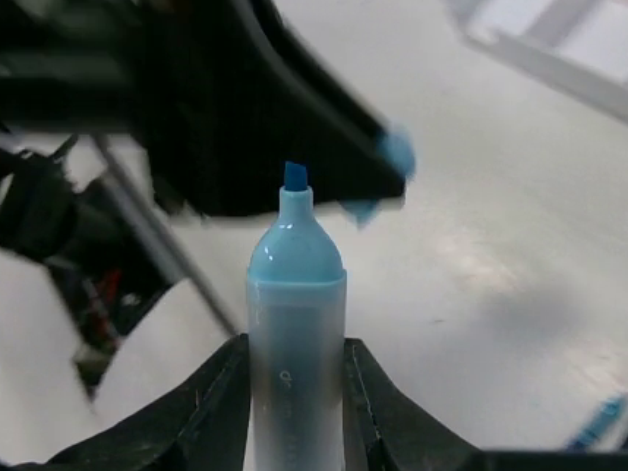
Prompt: Which is the more distant of the surface at (432, 433) and the surface at (255, 337)?
A) the surface at (255, 337) B) the surface at (432, 433)
Response: A

Prompt: Which is the more distant of the surface at (109, 310) and the surface at (251, 341)?
A) the surface at (109, 310) B) the surface at (251, 341)
Response: A

Prompt: Which is the more distant of the surface at (243, 6) and the surface at (330, 348)?
A) the surface at (330, 348) B) the surface at (243, 6)
Response: B

Prompt: Which is the more distant of the surface at (545, 376) and the light-blue marker at (296, 369)?
A) the surface at (545, 376) B) the light-blue marker at (296, 369)
Response: A

